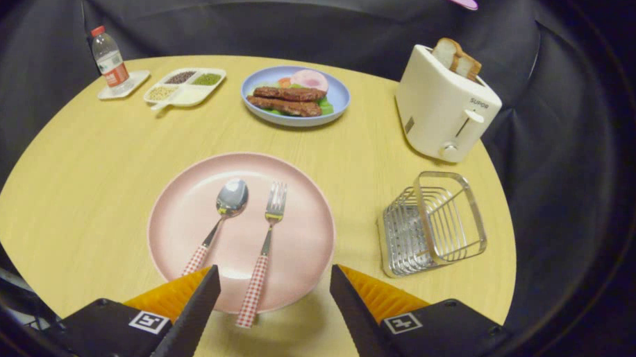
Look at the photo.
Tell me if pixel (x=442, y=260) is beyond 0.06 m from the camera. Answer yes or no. yes
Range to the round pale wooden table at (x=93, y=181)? about 20.5 cm
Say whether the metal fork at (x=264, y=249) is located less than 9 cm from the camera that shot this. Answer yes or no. no
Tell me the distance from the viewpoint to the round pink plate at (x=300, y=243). about 22.5 cm
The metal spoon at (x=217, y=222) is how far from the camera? about 21.4 cm
